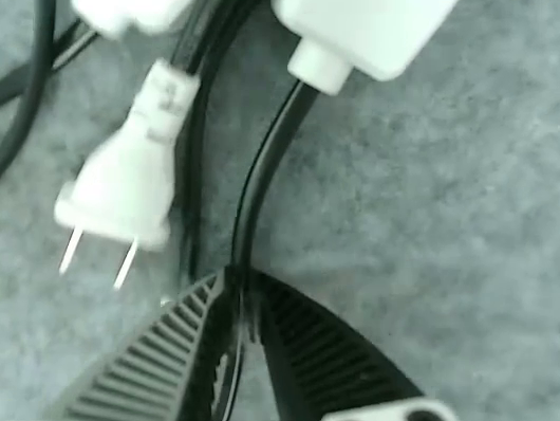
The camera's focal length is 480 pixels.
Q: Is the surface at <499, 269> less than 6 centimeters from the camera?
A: no
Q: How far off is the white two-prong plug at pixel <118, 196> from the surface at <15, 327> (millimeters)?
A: 54 millimeters
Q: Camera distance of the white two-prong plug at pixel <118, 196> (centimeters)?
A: 10.2 centimeters
